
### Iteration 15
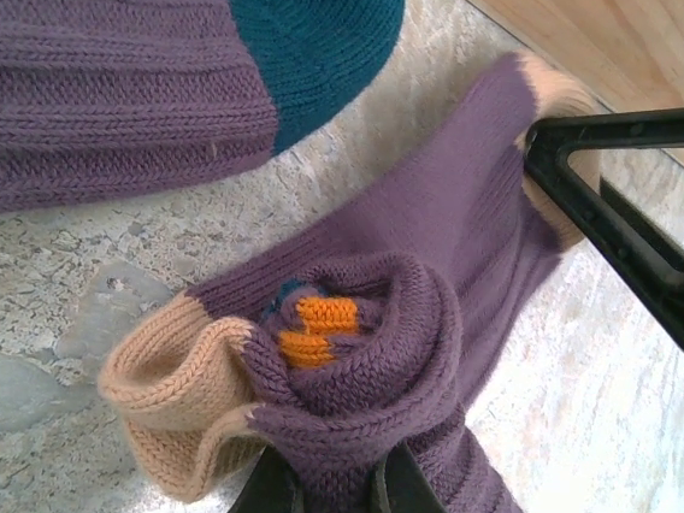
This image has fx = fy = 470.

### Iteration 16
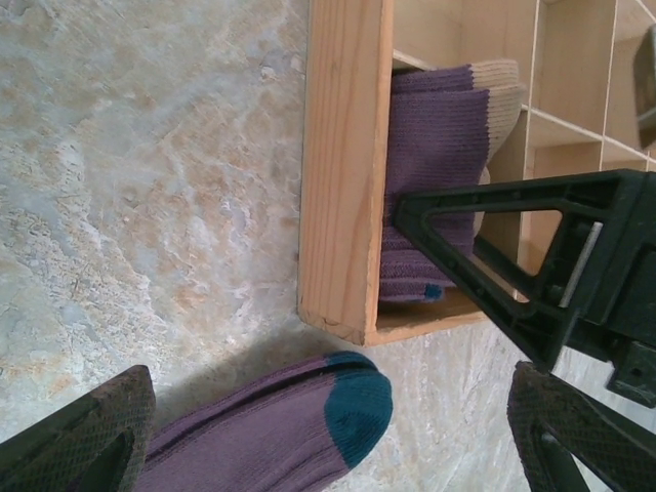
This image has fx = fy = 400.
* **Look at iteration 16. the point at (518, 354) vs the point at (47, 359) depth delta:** 8 inches
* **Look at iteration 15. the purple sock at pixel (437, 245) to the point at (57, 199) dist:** 4 inches
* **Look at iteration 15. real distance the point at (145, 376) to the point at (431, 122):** 4 inches
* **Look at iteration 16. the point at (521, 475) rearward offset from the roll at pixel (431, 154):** 8 inches
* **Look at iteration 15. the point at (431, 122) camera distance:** 6 inches
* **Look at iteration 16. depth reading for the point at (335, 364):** 7 inches
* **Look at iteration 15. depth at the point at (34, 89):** 3 inches
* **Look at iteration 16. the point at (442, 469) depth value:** 11 inches
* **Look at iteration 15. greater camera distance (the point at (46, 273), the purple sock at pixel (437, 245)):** the purple sock at pixel (437, 245)
